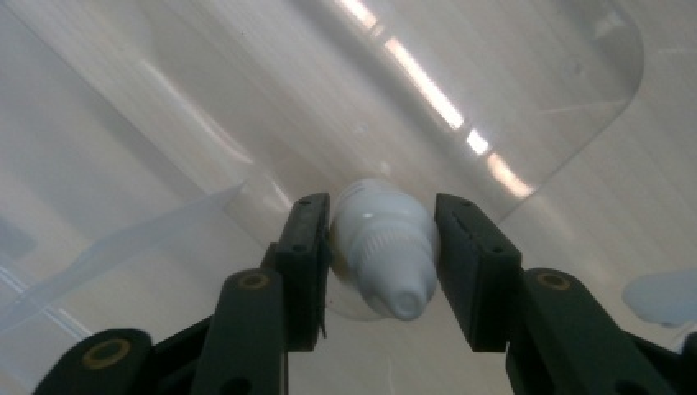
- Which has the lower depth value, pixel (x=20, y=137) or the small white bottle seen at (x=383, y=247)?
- the small white bottle seen at (x=383, y=247)
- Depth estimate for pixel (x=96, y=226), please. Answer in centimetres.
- 16.7 cm
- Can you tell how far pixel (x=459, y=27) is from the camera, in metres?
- 0.147 m
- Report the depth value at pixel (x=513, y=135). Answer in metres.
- 0.155 m
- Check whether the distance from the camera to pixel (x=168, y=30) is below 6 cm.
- nope
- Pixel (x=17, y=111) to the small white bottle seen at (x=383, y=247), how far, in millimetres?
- 180 mm
